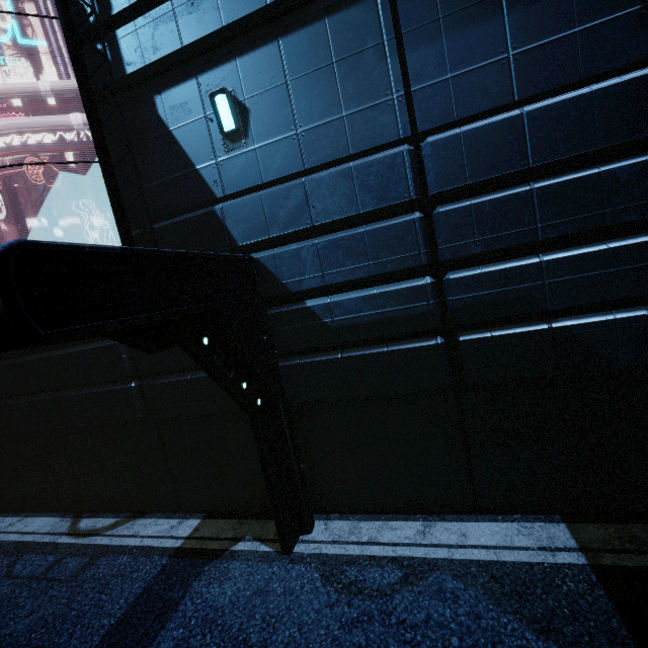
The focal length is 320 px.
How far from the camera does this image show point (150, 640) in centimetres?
442

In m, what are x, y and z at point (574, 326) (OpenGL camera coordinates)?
(3.38, -0.03, -4.37)

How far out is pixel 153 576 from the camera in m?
5.52

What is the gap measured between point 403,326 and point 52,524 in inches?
372

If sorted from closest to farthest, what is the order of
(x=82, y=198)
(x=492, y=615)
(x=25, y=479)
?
(x=492, y=615)
(x=82, y=198)
(x=25, y=479)

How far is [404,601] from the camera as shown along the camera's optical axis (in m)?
4.22

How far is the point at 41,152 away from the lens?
21.2 feet

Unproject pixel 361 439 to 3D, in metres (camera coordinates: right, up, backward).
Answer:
(0.67, -2.04, -5.69)

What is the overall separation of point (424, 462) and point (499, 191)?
14.1 feet

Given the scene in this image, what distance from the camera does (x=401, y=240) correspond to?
476 cm

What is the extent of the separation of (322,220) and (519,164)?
2.74 m

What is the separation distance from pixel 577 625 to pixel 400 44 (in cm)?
768

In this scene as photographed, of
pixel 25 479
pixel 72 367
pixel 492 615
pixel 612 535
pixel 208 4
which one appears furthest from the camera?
pixel 25 479

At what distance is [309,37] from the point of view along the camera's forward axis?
15.8ft

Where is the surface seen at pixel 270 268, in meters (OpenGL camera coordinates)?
(-0.88, 0.91, -5.37)

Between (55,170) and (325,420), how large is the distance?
7.22 m

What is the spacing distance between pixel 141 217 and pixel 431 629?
7688mm

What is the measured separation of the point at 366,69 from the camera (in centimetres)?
470

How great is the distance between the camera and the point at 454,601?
13.4ft

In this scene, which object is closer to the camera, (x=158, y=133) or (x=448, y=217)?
(x=448, y=217)

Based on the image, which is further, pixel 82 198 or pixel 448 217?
pixel 82 198

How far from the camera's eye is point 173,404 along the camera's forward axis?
6.38 m

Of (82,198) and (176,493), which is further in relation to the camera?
(176,493)
